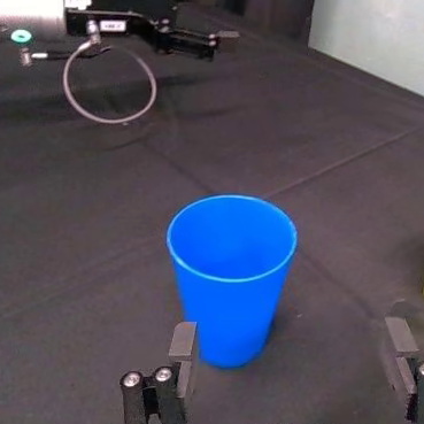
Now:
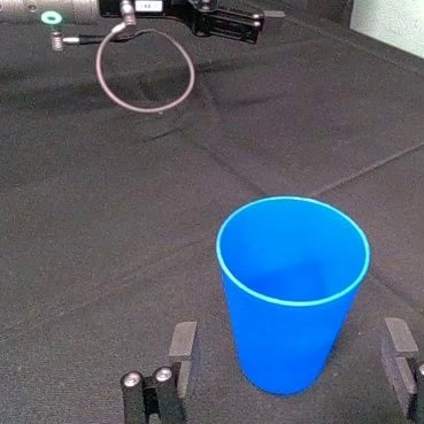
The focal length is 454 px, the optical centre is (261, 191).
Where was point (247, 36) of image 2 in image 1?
[204, 54]
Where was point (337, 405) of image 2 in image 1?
[275, 374]
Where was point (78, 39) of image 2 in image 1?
[46, 55]
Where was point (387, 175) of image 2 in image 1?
[332, 179]
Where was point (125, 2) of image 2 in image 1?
[91, 23]
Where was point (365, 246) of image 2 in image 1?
[294, 234]
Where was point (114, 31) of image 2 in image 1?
[80, 49]
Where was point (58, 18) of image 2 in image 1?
[27, 37]
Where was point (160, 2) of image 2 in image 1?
[123, 23]
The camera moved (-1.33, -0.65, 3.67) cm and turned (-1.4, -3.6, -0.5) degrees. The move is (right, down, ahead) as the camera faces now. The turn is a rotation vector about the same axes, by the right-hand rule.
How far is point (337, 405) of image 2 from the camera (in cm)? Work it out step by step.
In image 1: (275, 374)
Lens distortion: small
With the camera's turn undone = (275, 374) rotated by (1.4, 3.6, 0.5) degrees = (302, 362)
Shift in y = 362 - 405 = -43 px
Pixels from centre = 362 - 191 = 171 px
Depth = (focal length × move down - pixels from centre × move ahead) / shift = (454 × (-0.65) - 171 × 3.67) / (-43) = (-295.1 - 627.57) / (-43) = -922.67 / (-43) = 21.5 cm
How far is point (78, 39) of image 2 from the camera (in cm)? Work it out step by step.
In image 1: (46, 55)
Lens distortion: small
With the camera's turn undone = (46, 55) rotated by (1.4, 3.6, 0.5) degrees = (80, 45)
Shift in y = 45 - 39 = 6 px, too small to triangulate
Depth by eye ≈ 39.8 cm
